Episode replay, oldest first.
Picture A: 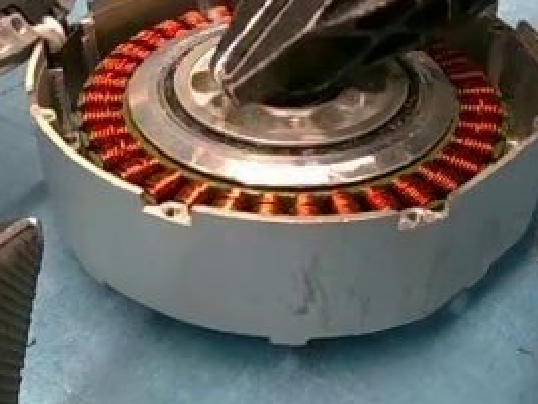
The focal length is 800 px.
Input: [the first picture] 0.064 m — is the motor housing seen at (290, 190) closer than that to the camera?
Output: no
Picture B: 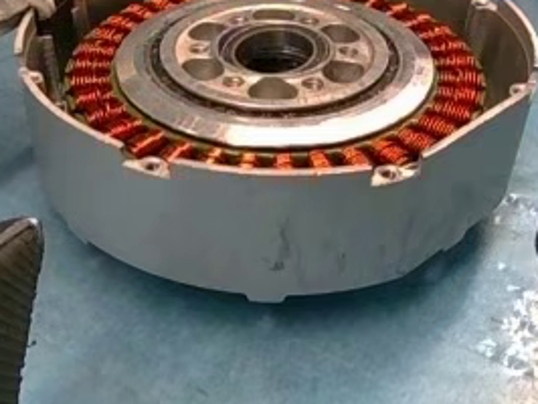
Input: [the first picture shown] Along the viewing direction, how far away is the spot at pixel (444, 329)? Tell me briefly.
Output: Approximately 0.135 m.
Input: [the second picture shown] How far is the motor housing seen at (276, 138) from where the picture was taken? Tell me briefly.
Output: I'd estimate 0.130 m.
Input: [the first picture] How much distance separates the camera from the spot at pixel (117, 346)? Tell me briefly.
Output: Roughly 0.130 m from the viewpoint.
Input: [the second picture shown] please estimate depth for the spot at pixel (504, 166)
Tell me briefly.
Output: Somewhere near 0.138 m.
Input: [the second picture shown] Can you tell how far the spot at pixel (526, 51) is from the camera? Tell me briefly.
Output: Somewhere near 0.144 m.
